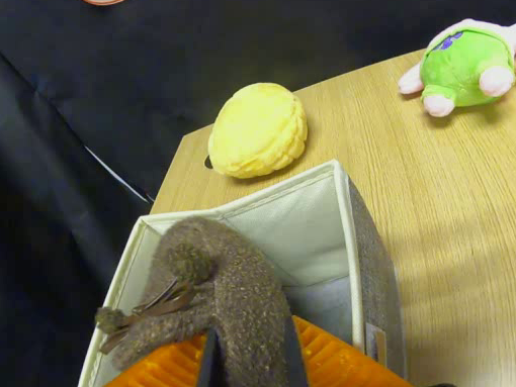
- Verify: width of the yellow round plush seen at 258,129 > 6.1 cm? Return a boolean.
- True
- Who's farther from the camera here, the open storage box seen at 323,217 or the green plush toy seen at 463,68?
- The green plush toy.
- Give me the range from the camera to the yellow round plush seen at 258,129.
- 45.2 cm.
